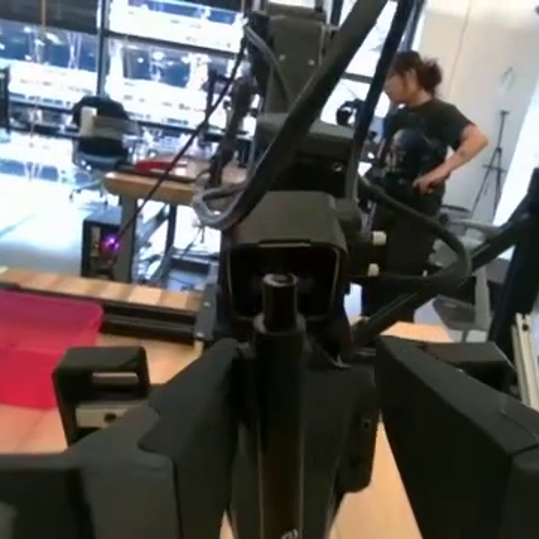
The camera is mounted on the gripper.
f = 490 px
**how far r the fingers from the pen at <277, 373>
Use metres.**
0.014 m

